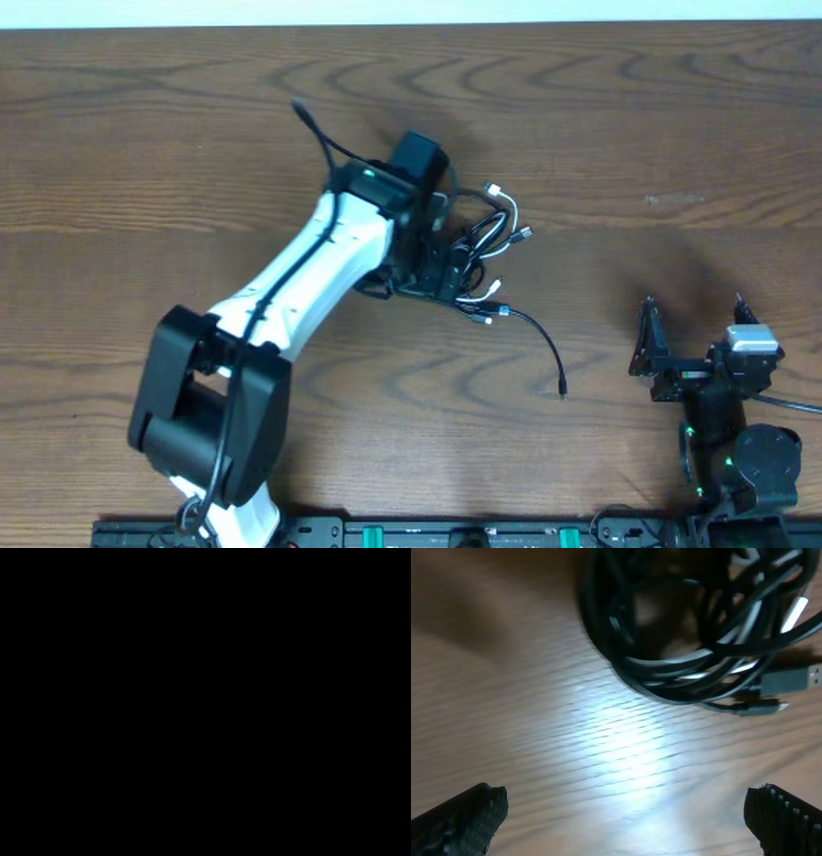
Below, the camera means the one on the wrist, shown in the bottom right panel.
How would you describe where the coil @ (694, 625) is, relative to the fingers, on all three gripper axes?
A. 3.5 cm left, 4.4 cm up and 7.5 cm forward B. 3.5 cm right, 4.4 cm down and 7.5 cm forward C. 3.5 cm right, 4.4 cm up and 7.5 cm forward D. 3.5 cm left, 4.4 cm down and 7.5 cm forward
Answer: C
How would you describe where the USB plug @ (797, 679) is, relative to the fingers, on all three gripper axes?
A. 9.2 cm left, 1.8 cm up and 6.9 cm forward B. 9.2 cm right, 1.8 cm up and 6.9 cm forward
Answer: B
